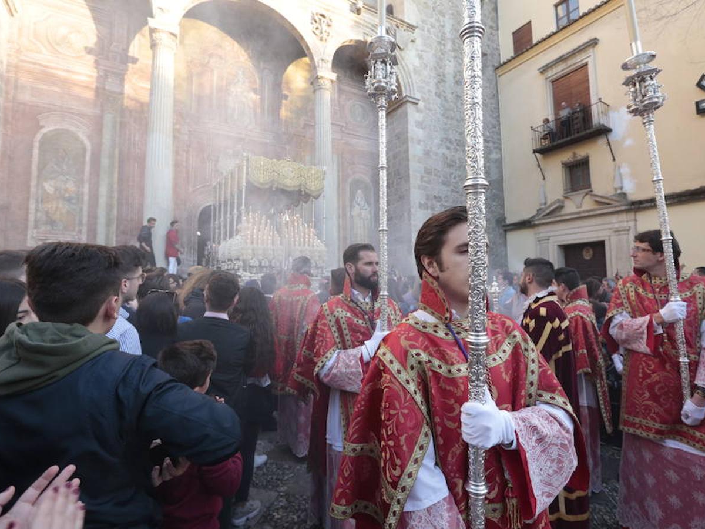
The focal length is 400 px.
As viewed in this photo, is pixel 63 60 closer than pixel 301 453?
No

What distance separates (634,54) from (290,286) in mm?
3816

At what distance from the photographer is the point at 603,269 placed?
13382 millimetres

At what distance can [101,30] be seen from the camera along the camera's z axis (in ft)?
35.2

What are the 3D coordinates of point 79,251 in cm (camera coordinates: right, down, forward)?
(-86, -4, 128)

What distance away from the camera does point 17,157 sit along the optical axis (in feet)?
31.0

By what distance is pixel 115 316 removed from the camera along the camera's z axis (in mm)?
1344

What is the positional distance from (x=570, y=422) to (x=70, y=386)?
1.54 meters

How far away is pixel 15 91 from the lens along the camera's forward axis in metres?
9.51

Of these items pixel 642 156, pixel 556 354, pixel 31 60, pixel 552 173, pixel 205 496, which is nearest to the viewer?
pixel 205 496

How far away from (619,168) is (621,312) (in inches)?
490

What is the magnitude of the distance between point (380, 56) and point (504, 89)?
16922 millimetres

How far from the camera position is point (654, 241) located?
2855mm

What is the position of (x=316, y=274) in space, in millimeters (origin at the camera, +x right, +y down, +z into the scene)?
(-874, 249, 9773)

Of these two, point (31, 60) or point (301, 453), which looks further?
point (31, 60)

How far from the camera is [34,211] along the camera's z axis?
9494 mm

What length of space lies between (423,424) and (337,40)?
1367 cm

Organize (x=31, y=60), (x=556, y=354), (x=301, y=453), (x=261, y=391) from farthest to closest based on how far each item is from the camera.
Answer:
(x=31, y=60) → (x=301, y=453) → (x=261, y=391) → (x=556, y=354)

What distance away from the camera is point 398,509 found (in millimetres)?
1229

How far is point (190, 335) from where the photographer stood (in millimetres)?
2621

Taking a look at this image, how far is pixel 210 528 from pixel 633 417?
9.07 ft

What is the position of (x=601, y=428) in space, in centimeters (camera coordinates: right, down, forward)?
(307, 202, 494)

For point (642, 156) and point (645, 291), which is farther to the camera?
point (642, 156)
